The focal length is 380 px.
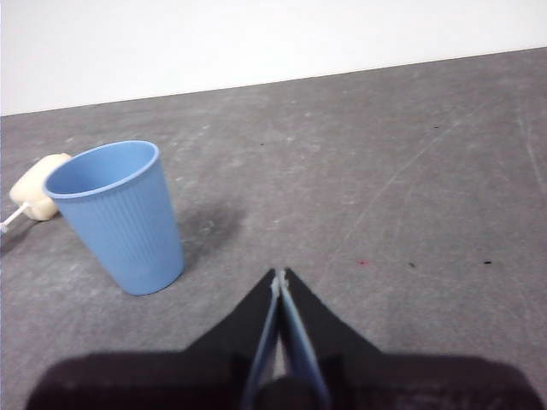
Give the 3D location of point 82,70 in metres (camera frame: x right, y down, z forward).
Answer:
(-0.402, -0.271, 0.787)

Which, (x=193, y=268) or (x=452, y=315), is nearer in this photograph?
(x=452, y=315)

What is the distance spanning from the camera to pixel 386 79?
0.655 meters

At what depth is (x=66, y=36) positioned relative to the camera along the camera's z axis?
2.452ft

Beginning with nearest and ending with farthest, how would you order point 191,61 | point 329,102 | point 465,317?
point 465,317 < point 329,102 < point 191,61

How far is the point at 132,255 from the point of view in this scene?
28.8 cm

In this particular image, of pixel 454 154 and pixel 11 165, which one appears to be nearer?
pixel 454 154

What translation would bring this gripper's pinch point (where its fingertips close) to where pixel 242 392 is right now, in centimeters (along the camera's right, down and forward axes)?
(-0.7, 0.8, -6.5)

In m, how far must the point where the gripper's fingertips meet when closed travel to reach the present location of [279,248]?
0.204

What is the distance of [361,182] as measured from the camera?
1.319 feet

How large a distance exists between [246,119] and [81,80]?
1.372 ft

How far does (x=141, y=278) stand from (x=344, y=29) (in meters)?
0.570

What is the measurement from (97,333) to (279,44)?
589 millimetres

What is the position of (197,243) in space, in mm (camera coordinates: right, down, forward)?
(-79, 37, 365)

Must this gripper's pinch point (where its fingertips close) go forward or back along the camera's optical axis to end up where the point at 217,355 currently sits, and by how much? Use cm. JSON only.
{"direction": "back", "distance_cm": 7.6}

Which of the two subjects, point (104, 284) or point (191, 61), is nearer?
point (104, 284)

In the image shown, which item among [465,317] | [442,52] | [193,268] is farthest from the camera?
[442,52]

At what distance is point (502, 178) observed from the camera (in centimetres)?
36.3

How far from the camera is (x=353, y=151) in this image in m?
0.462

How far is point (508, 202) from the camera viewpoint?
13.11 inches

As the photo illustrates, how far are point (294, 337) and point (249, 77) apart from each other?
72.1cm

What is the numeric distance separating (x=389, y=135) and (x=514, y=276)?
252 millimetres

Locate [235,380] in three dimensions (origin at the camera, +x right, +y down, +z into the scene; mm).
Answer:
(-7, 28, 61)

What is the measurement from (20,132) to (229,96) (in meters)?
0.420

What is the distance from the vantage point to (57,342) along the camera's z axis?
11.46 inches

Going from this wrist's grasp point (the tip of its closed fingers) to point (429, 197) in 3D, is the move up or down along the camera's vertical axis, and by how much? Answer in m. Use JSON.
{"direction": "up", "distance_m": 0.032}

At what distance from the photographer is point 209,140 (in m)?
0.568
